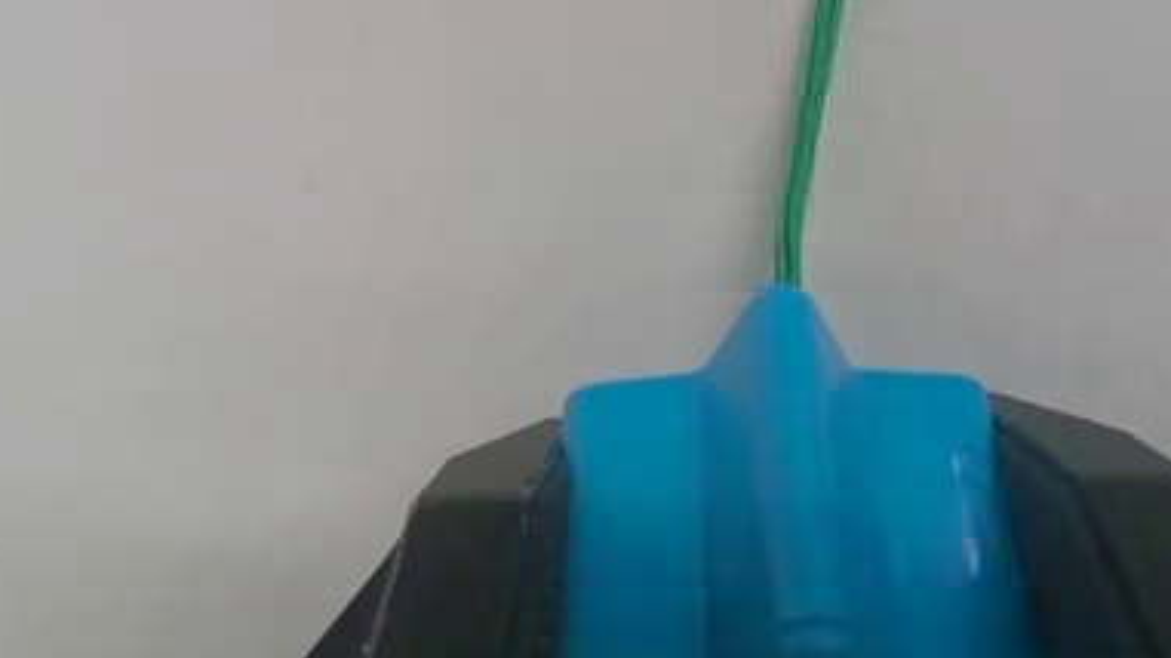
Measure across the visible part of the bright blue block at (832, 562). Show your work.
Actual size ≈ 2.9 cm
Edge pixels: (570, 566), (1013, 560)
Size in pixels = √((1013 − 570)² + (566 − 560)²) = 443 px
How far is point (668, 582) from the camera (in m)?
0.08
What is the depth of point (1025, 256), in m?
0.11
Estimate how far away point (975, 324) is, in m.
0.11
